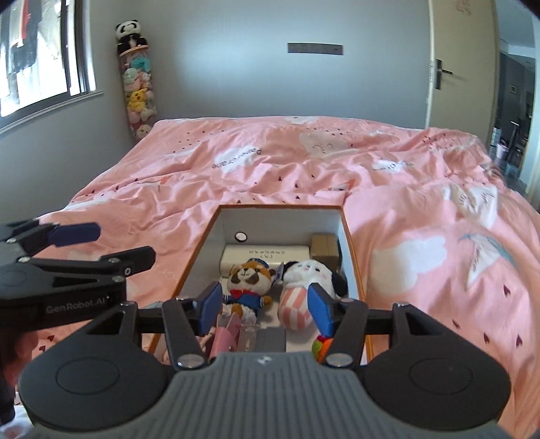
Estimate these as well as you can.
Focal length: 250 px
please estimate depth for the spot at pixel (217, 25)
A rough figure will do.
1.5 metres
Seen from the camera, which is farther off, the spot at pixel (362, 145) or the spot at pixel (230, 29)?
The spot at pixel (230, 29)
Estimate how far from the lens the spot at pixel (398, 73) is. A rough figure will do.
1.5 metres
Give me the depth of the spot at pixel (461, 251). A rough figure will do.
0.3 metres
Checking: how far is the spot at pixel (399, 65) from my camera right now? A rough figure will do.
1.5 metres
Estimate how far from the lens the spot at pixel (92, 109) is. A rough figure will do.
1.4 metres
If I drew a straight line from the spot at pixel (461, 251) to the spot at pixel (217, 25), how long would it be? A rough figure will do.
2.2 metres
